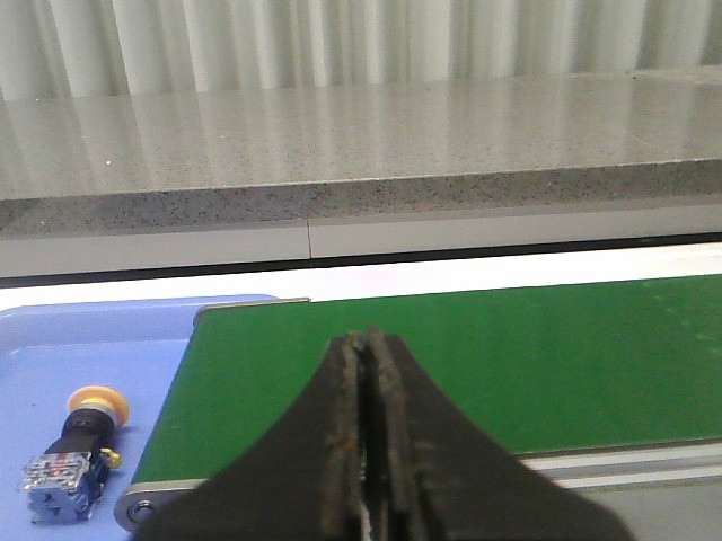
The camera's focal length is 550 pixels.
nearer the camera? the button located at x=75, y=457 or the blue tray located at x=79, y=371
Looks like the button.
Work out how far the button located at x=75, y=457 is from the blue tray located at x=79, y=371. No need to be exact.
13 cm
the spot at x=79, y=393 vs the spot at x=329, y=250, which is further away
The spot at x=329, y=250, I'd say.
is the camera less than 71 cm away from the spot at x=382, y=184
Yep.
Let me know the depth of the spot at x=694, y=287. No need to be exact.
The camera is 38 cm from the spot at x=694, y=287.
I want to know how far the spot at x=10, y=473 is from the camera. No need to be exact.
The camera is 34 cm from the spot at x=10, y=473.
